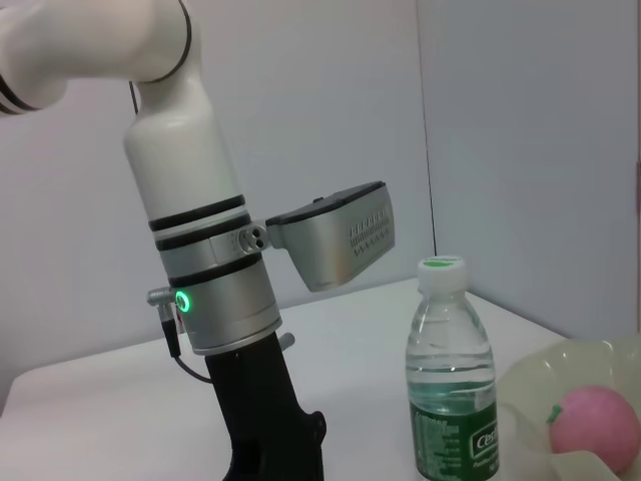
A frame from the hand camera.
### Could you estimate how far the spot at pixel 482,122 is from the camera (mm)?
763 millimetres

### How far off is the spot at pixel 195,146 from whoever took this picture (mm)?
336 millimetres

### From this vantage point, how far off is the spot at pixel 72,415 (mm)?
641 millimetres

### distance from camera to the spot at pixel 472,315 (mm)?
406 millimetres

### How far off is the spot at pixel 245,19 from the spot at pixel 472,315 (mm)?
547 millimetres

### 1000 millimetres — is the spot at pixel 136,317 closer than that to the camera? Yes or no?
yes

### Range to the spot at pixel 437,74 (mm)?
842 millimetres

